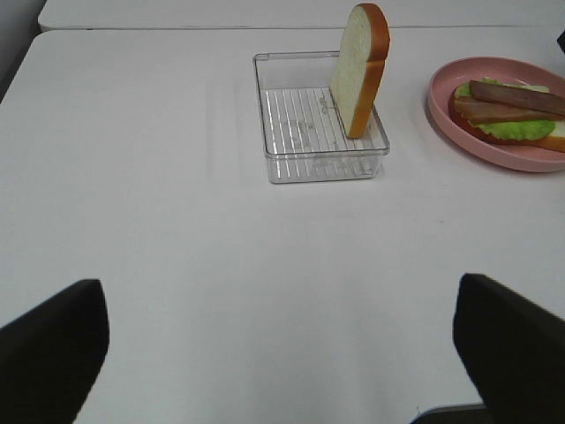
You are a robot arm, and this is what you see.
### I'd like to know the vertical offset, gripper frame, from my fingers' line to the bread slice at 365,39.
Up by 0.060 meters.

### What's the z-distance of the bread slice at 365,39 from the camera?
0.458 meters.

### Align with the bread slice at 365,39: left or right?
Right.

